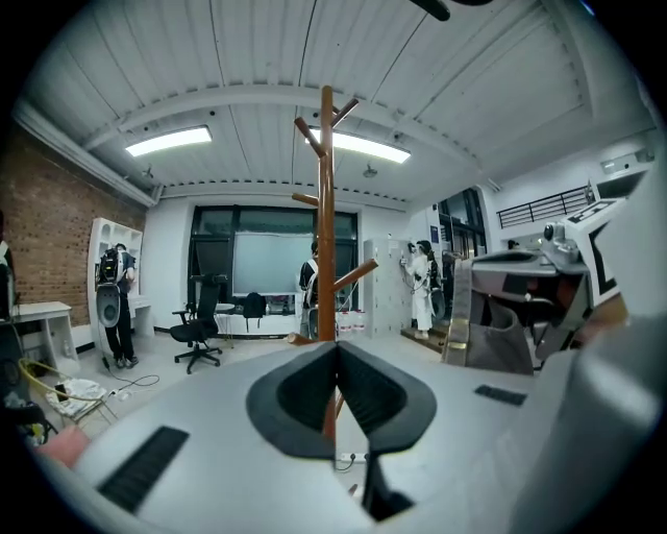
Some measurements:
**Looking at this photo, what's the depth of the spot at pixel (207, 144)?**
52.8 inches

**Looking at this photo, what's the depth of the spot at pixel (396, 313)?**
101.9 inches

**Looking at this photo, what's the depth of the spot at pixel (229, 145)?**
57.7 inches

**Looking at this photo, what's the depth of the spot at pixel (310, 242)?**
119.5 inches

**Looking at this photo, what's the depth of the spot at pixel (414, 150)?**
65.6 inches

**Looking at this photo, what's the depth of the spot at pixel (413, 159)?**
72.3 inches

